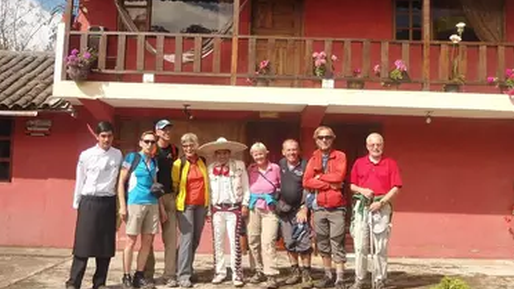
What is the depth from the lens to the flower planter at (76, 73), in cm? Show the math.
Opposite edges: (66, 72), (88, 76)
Physical size parallel to the image plane ≈ 34.8 cm
Size in the image = √((88 − 66)² + (76 − 72)²) = 22 px
Focal length ≈ 520 px
Distance from the camera = focal length × physical size / size in the image = 520 × 34.8 / 22 = 822.5 cm
